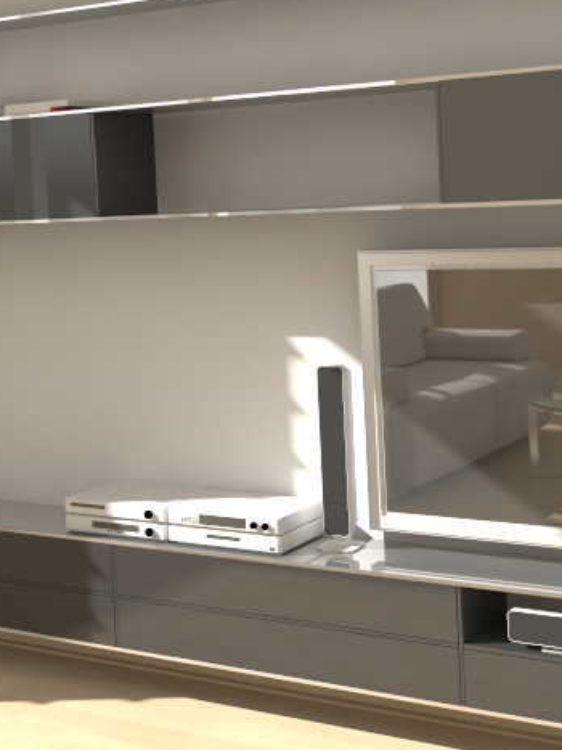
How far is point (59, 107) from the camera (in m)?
4.160
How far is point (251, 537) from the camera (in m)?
3.871
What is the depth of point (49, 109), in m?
4.171
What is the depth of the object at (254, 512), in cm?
389.0
